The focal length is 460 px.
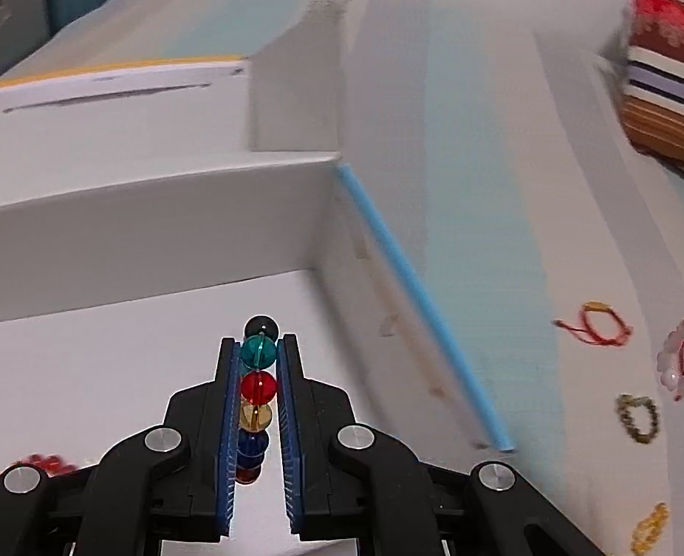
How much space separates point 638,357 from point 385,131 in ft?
1.449

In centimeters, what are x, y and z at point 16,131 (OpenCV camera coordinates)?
(-34.7, -15.8, 38.0)

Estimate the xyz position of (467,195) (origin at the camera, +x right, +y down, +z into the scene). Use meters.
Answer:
(0.158, -0.099, 0.544)

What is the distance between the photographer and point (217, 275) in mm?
362

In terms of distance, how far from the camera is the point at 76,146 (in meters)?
0.419

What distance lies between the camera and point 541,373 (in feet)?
1.262

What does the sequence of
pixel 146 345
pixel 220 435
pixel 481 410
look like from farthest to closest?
pixel 146 345
pixel 481 410
pixel 220 435

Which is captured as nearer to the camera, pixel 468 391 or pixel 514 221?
pixel 468 391

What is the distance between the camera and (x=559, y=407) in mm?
367

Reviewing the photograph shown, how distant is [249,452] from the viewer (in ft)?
0.354

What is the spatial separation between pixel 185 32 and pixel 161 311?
0.632 m

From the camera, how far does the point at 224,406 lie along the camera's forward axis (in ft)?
0.282

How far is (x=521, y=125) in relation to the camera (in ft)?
2.376

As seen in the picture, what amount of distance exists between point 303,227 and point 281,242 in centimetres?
2.3

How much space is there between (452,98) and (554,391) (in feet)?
1.769

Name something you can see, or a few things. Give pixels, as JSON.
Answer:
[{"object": "multicoloured bead bracelet", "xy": [258, 404]}, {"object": "yellow bead bracelet", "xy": [649, 529]}, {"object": "dull green bead bracelet", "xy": [640, 419]}]

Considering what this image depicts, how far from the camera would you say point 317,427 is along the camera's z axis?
8.3 cm

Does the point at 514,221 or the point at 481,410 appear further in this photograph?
the point at 514,221
